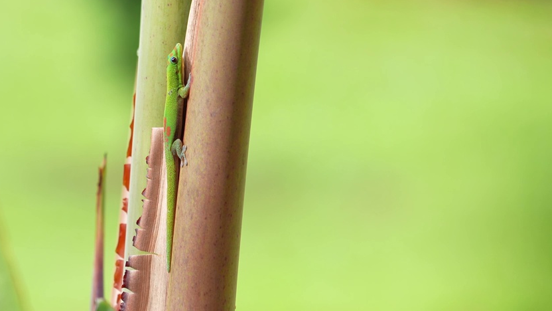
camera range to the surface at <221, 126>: 12 inches.
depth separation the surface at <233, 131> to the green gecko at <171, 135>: 3 inches.
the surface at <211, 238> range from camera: 12 inches.
